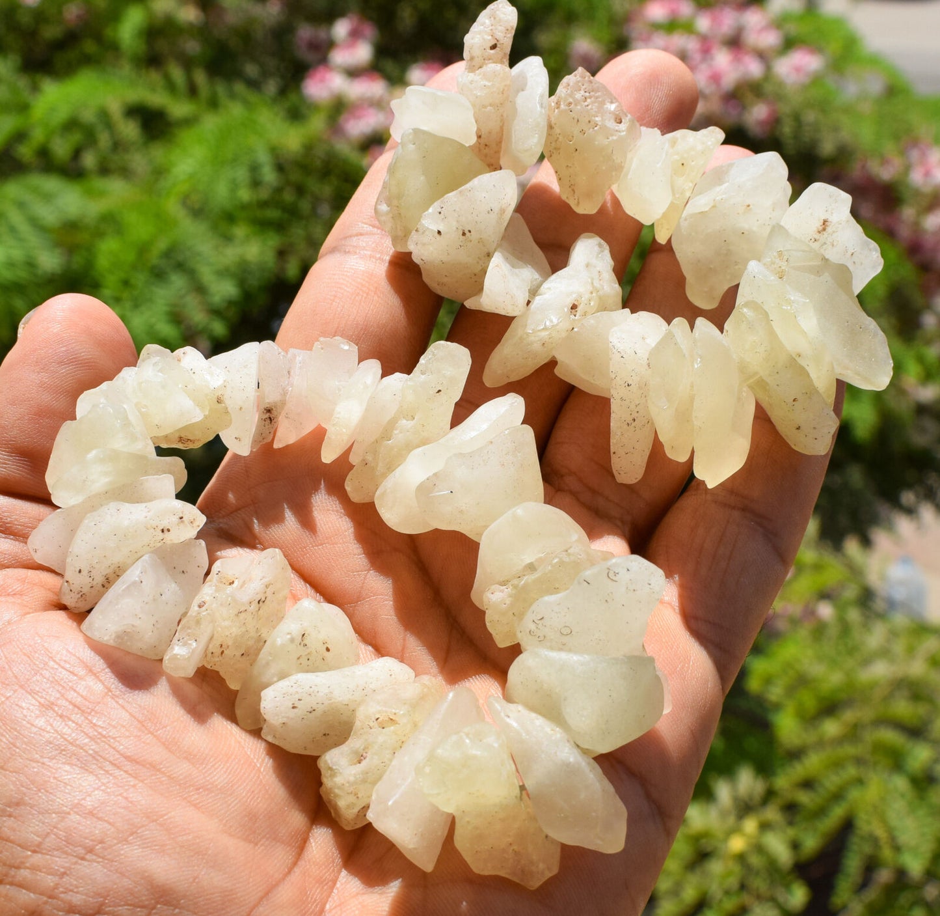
> Looking at this photo, what's the depth of the white stone bead seen at [404, 788] (cm)? Answer in a sentence.
Seen from the camera, the white stone bead seen at [404, 788] lies at a depth of 19.4 centimetres.
> Distance between the cluster of stone beads seen at [316, 643] and the white stone bead seen at [404, 788] please
[cm] Reply in plain English.
Straight-line distance, the cluster of stone beads seen at [316, 643] to the white stone bead seen at [404, 788]: 2.7 centimetres.
> Looking at this photo, what's the depth of the cluster of stone beads seen at [316, 643] (cm)? Answer in a sentence.
The distance from the camera to the cluster of stone beads seen at [316, 643] is 20.8 centimetres.
> What's farther from the viewpoint: the spot at [22, 661] or the spot at [773, 467]? Answer in a sentence.
Comparing the spot at [22, 661] with the spot at [773, 467], the object at greater depth is the spot at [773, 467].
> How much distance lies between the spot at [22, 661] and the spot at [164, 468], point to point (cm)? Answer in a sentence.
The distance from the spot at [22, 661] to the spot at [164, 468] is 3.9 centimetres.
> From where this photo was taken, how far away is the spot at [70, 708] (cm)? Tell me briefly.
The spot at [70, 708] sits 19.1 centimetres from the camera.
> Please give distance of the spot at [773, 467] from the spot at [70, 708]. [cm] Answer in a sentence.
The spot at [773, 467] and the spot at [70, 708] sit about 11.0 centimetres from each other.
> What distance is the spot at [164, 468] from the camera at (cm)? Answer in a sentence.
As far as I can tell, the spot at [164, 468] is 21.9 centimetres from the camera.
